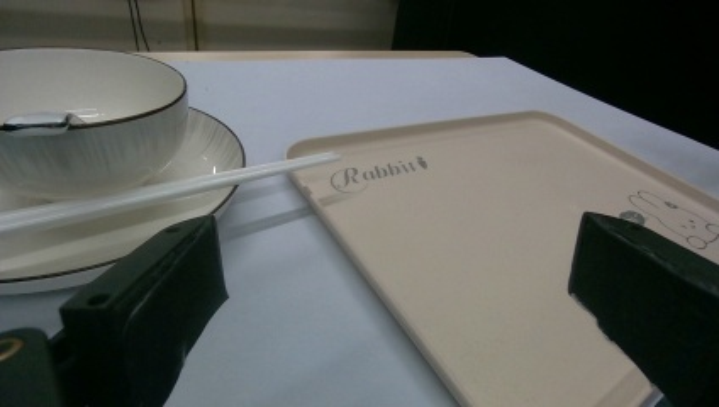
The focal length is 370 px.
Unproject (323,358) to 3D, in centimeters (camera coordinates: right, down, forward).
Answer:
(-1.6, 7.4, 17.3)

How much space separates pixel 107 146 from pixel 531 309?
24.3cm

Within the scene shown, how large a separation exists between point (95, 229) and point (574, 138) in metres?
0.485

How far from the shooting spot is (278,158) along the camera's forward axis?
30.2 centimetres

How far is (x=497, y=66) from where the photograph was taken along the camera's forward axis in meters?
0.665

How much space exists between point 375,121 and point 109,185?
26.0 centimetres

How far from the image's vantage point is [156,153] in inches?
7.75

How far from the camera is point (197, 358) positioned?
0.530ft

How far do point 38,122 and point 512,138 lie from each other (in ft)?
1.336

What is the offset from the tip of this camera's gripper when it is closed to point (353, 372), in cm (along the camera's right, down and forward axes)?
(-1.3, 7.2, 5.8)

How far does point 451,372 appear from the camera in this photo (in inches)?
6.89

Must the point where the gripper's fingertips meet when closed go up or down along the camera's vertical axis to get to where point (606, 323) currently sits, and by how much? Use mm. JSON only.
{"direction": "down", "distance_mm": 20}

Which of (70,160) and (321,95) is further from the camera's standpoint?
(321,95)

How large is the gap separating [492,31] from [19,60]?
115.1cm

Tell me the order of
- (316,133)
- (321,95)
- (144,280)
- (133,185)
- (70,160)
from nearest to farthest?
(144,280), (70,160), (133,185), (316,133), (321,95)

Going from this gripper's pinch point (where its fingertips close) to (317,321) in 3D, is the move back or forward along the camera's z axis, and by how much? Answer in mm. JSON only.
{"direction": "forward", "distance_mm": 76}

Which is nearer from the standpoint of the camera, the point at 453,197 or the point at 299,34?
the point at 453,197

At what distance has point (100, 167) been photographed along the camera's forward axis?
0.576 feet

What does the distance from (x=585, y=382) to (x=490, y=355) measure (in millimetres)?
49

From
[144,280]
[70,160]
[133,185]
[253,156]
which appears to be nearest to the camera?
[144,280]

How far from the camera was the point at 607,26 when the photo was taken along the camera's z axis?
32.89 inches

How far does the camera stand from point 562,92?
0.607 metres

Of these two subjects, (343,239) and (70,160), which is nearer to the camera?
(70,160)

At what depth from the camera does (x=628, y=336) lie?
0.246 ft

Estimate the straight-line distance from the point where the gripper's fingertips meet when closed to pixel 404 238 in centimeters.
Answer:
13.7

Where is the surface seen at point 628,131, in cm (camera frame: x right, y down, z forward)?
(37.9, -10.0, 51.0)

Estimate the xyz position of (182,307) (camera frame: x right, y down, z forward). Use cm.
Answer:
(-3.4, 2.0, 7.1)
